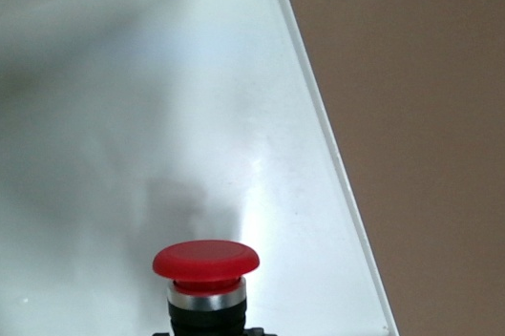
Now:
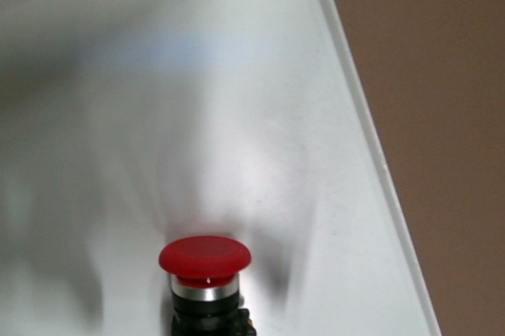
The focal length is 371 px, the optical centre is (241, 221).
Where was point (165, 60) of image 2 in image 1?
[151, 59]
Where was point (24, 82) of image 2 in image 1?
[28, 75]
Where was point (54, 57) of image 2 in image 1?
[55, 54]
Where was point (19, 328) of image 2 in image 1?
[18, 290]
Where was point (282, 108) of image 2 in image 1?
[250, 103]
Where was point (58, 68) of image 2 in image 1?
[58, 63]
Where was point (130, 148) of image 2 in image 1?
[119, 134]
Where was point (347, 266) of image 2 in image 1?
[306, 242]
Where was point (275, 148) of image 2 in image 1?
[244, 137]
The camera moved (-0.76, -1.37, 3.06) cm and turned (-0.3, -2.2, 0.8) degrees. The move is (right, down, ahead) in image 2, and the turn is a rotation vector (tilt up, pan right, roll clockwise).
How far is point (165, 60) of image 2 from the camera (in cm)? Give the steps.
In image 1: (151, 59)
Lens distortion: small
Without the rotation = (151, 59) rotated by (0.3, 2.2, -0.8) degrees = (164, 59)
Disparity in x = 164 − 165 = -1 px, too small to triangulate
Depth ≈ 17.0 cm
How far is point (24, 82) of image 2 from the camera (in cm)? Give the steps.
In image 1: (28, 75)
Lens distortion: small
Without the rotation = (28, 75) rotated by (0.3, 2.2, -0.8) degrees = (44, 79)
Disparity in x = 44 − 24 = 20 px
Pixels from centre = 44 − 241 = -197 px
Depth = (focal length × move right − pixels from centre × move ahead) / disparity = (371 × (-0.76) − (-197) × 3.06) / 20 = (-281.96 − (-602.82)) / 20 = 320.86 / 20 = 16.0 cm
